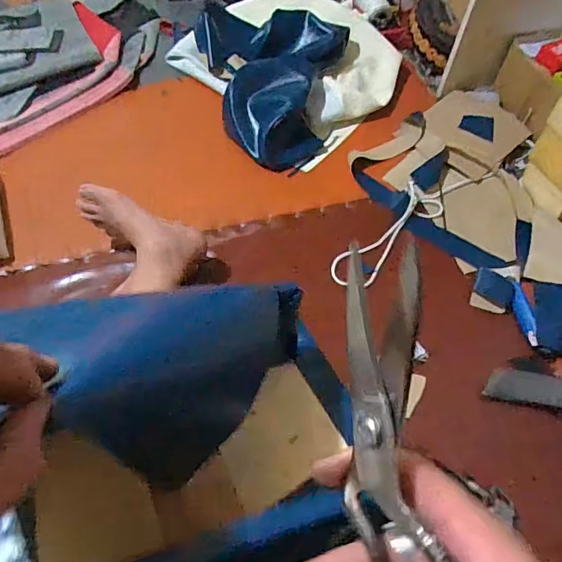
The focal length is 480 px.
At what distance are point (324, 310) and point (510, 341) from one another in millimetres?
320

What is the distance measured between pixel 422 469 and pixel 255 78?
0.936 m

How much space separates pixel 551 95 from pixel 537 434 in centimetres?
68.0

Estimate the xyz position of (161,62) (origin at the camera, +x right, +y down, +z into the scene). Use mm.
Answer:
(-292, -531, 1159)

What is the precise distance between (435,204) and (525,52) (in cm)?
40.6

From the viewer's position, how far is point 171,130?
3.516 feet

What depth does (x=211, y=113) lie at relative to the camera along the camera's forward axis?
42.55 inches

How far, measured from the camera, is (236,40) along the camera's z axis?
1106 millimetres

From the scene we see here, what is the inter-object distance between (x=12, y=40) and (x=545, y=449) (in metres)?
1.396

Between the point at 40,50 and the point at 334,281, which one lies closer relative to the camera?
the point at 334,281

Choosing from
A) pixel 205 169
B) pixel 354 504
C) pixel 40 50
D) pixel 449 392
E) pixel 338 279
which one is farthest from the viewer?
pixel 40 50

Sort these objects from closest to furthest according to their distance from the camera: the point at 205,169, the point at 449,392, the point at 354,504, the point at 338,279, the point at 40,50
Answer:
the point at 354,504 → the point at 449,392 → the point at 338,279 → the point at 205,169 → the point at 40,50

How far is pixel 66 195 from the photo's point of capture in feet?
3.159

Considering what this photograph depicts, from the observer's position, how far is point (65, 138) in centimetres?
104.8

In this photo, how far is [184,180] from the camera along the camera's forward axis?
0.999 meters

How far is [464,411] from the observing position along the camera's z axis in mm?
766

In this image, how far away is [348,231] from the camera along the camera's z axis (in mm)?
929

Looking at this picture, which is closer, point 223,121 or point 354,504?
point 354,504

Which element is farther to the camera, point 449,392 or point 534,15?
point 534,15

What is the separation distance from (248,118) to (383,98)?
12.57 inches

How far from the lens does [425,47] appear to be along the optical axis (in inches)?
44.97

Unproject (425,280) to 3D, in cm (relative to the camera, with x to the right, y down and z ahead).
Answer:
(26.0, -0.1, 86.4)

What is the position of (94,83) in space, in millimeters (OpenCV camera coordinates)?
(-439, -463, 1116)
